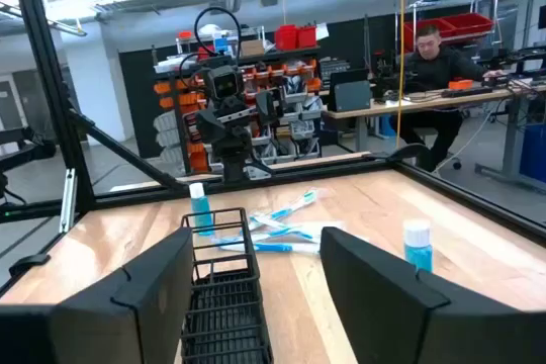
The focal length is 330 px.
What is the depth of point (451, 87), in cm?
240.9
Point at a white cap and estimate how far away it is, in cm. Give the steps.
Location: (416, 226)
Edges: (417, 219), (417, 247)
Size in pixels = 247 - 219 = 28 px
True size: about 2.6 cm
Distance = focal length * true size / size in pixels = 330 * 2.6 / 28 = 30.6 cm
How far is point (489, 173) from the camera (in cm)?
267.8
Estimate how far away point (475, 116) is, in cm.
373.2
